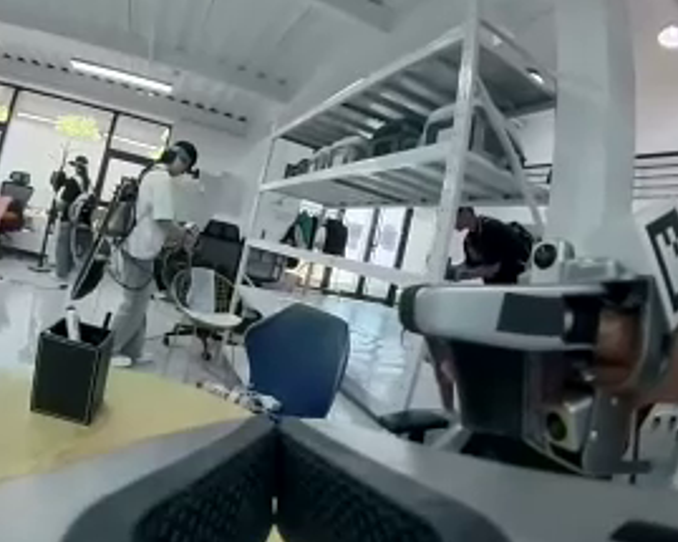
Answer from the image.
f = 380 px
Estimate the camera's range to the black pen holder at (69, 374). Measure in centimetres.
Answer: 43.0 cm
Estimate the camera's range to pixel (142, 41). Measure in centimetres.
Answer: 328.6 cm
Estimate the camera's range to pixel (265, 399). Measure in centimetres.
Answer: 142.1 cm
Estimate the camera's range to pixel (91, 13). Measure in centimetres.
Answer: 280.0 cm
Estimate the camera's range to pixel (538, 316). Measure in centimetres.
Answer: 18.7 cm
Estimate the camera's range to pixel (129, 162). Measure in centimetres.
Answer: 462.2 cm
